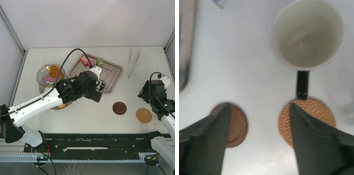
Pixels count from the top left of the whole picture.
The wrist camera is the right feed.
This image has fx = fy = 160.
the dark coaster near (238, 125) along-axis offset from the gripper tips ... 5.6 cm.
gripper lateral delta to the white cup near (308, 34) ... 8.3 cm to the right.
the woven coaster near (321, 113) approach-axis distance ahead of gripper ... 5.5 cm.
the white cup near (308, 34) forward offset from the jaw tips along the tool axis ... 16.1 cm.
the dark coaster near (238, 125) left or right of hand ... Left.
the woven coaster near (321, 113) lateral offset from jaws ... 10.5 cm to the right.
